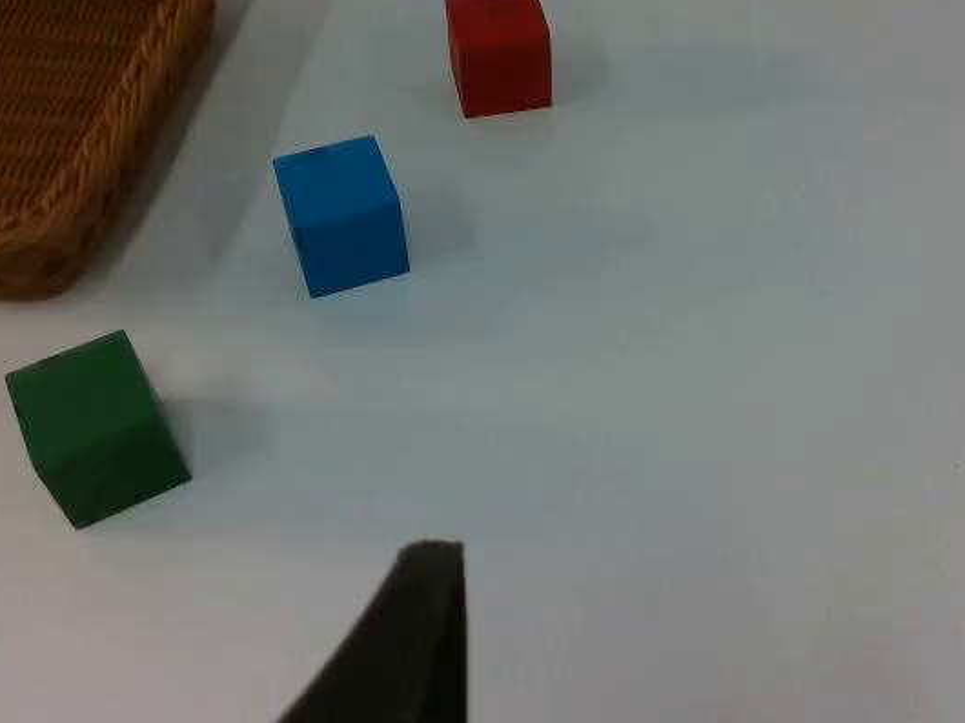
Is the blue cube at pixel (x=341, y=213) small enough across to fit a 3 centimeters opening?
No
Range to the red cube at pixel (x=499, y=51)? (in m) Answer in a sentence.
In camera coordinates, the red cube at pixel (x=499, y=51) has a depth of 0.579 meters.
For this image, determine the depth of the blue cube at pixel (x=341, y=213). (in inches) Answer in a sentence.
From the lens, the blue cube at pixel (x=341, y=213) is about 19.6 inches away.
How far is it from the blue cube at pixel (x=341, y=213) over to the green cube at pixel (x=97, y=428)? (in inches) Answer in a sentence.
The blue cube at pixel (x=341, y=213) and the green cube at pixel (x=97, y=428) sit about 5.5 inches from each other.
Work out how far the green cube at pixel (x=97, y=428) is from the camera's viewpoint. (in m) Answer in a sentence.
The estimated depth of the green cube at pixel (x=97, y=428) from the camera is 0.426 meters.
